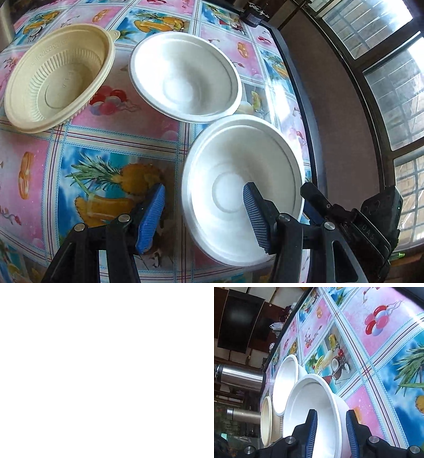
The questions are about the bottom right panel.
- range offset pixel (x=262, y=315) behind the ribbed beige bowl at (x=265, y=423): 177.6 centimeters.
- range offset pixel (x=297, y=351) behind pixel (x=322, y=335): 10.7 centimeters.
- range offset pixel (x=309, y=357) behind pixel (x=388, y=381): 18.3 centimeters.
